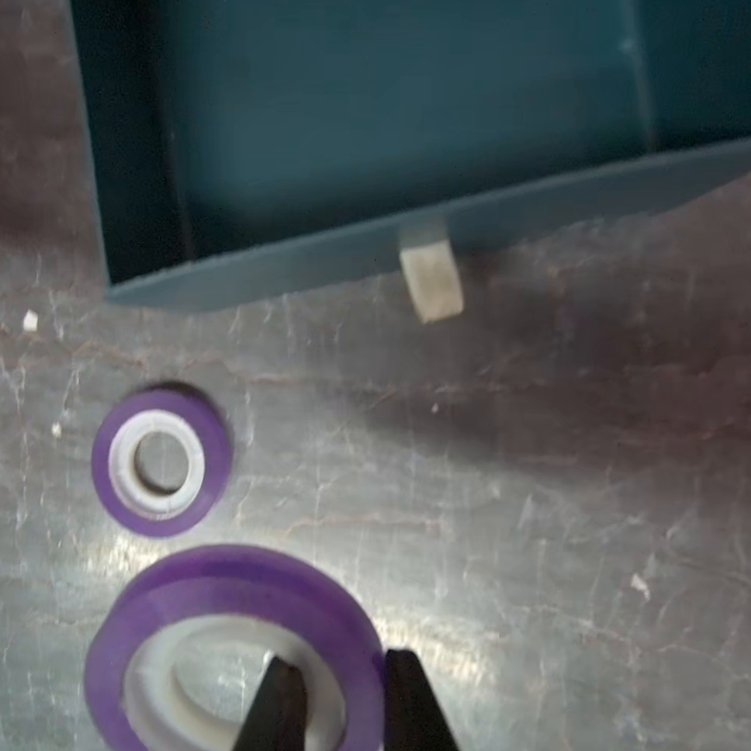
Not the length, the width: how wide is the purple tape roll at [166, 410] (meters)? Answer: 0.056 m
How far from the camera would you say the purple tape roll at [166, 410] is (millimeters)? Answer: 205 mm
